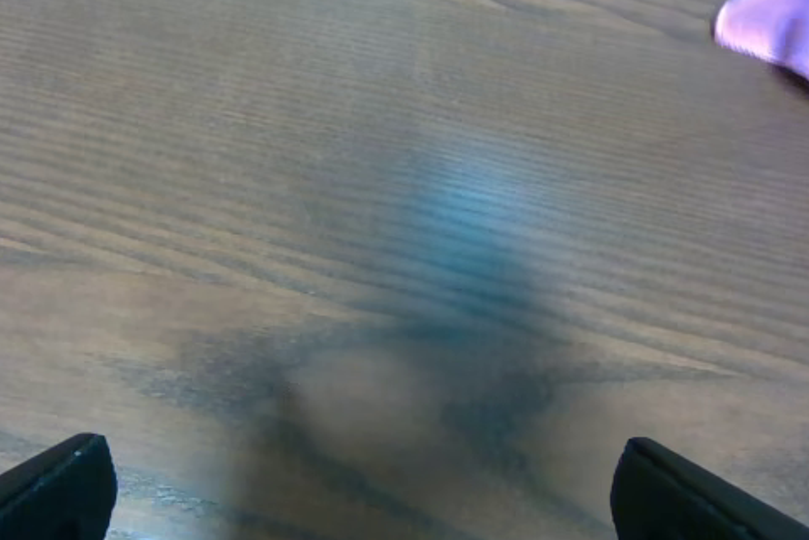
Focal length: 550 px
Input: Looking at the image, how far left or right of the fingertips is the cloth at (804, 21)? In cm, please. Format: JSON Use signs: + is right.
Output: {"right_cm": 24.1}
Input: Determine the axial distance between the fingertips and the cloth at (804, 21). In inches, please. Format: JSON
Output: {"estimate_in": 9.9}
